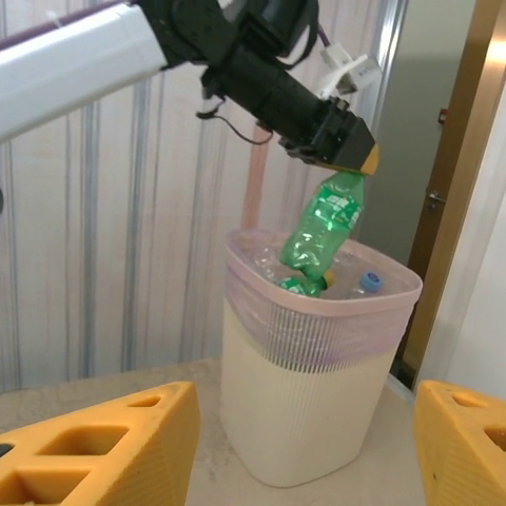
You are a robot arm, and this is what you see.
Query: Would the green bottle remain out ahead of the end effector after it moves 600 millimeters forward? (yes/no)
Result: no
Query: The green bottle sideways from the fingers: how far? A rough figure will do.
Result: 16 millimeters right
